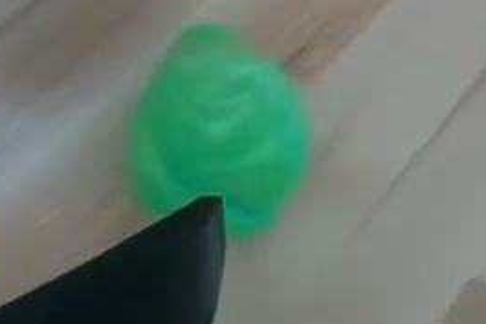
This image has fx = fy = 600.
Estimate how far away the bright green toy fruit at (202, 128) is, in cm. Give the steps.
True size ≈ 4.7 cm
Edge pixels: (145, 93), (298, 187)
Size in pixels = √((298 - 145)² + (187 - 93)²) = 180 px
Distance from the camera = focal length · true size / size in pixels = 600 · 4.7 / 180 = 15.7 cm
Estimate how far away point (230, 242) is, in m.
0.185
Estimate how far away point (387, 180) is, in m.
0.207
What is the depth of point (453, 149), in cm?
21.8
